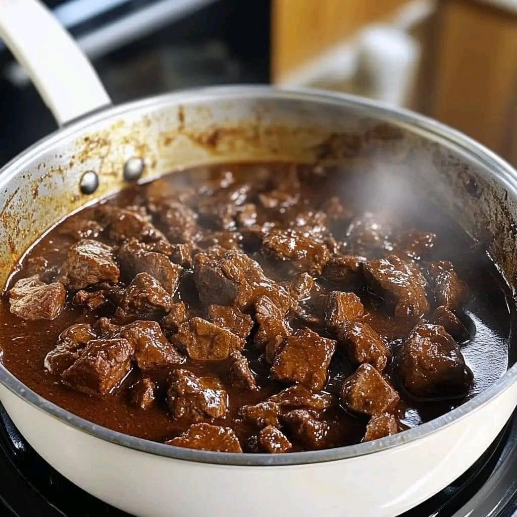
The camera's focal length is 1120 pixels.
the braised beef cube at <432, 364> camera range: 525 millimeters
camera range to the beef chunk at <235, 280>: 569 millimeters
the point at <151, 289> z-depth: 568 millimeters
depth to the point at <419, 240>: 623 millimeters
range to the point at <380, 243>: 623 millimeters
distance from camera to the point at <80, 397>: 527 millimeters
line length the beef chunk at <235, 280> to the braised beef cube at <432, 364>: 110 millimeters
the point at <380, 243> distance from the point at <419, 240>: 22 millimeters
